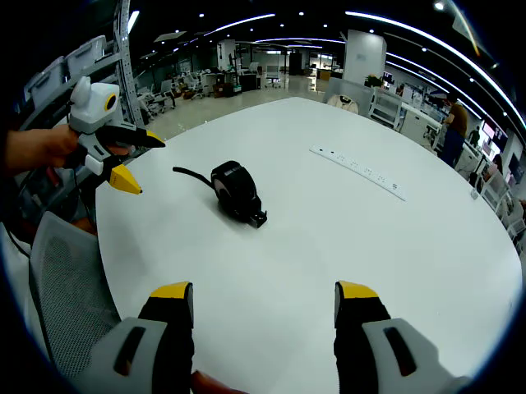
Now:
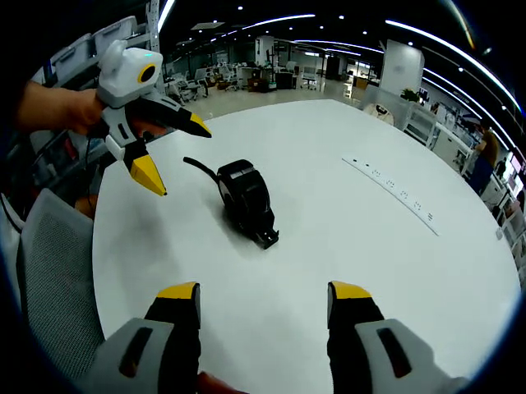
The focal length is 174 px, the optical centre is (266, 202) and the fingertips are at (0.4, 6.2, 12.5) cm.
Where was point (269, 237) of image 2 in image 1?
[260, 217]
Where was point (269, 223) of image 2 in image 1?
[258, 207]
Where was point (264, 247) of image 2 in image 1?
[257, 226]
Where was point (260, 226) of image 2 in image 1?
[251, 211]
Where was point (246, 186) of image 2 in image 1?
[238, 180]
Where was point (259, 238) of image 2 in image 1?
[252, 219]
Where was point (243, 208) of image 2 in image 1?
[237, 197]
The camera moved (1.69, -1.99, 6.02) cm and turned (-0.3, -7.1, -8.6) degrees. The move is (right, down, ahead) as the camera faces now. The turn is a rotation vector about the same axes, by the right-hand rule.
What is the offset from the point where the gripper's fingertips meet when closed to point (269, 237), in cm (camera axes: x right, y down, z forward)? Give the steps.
In image 1: (260, 217)
Lens distortion: small
Corrected for the turn = (260, 217) rotated by (0.3, 7.1, 8.6) degrees = (279, 217)
Parallax in y = 217 - 237 = -20 px
Pixels from centre = 217 - 202 = 15 px
Depth = (focal length * move down - pixels from centre * move ahead) / parallax = (174 * (-1.99) - 15 * 6.02) / (-20) = (-346.26 - 90.3) / (-20) = -436.56 / (-20) = 21.8 cm
Right of the camera = (x - centre x) * depth / focal length = (269 - 266) * 21.8 / 174 = 0.4 cm
Down from the camera = (y - centre y) * depth / focal length = (237 - 202) * 21.8 / 174 = 4.4 cm
Offset = (right, down, depth) - fingertips = (0.4, 4.4, 21.8) - (0.4, 6.2, 12.5) = (0.0, -1.8, 9.3) cm
Would closing now pinch that exact spot? no
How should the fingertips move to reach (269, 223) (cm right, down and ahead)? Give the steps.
In image 1: (258, 207)
Lens distortion: small
Corrected for the turn = (258, 207) rotated by (0.3, 7.1, 8.6) degrees = (279, 206)
Parallax in y = 206 - 223 = -17 px
Pixels from centre = 206 - 202 = 4 px
Depth = (focal length * move down - pixels from centre * move ahead) / parallax = (174 * (-1.99) - 4 * 6.02) / (-17) = (-346.26 - 24.08) / (-17) = -370.34 / (-17) = 21.8 cm
Right of the camera = (x - centre x) * depth / focal length = (269 - 266) * 21.8 / 174 = 0.4 cm
Down from the camera = (y - centre y) * depth / focal length = (223 - 202) * 21.8 / 174 = 2.6 cm
Offset = (right, down, depth) - fingertips = (0.4, 2.6, 21.8) - (0.4, 6.2, 12.5) = (0.0, -3.6, 9.3) cm
Would closing now pinch that exact spot? no
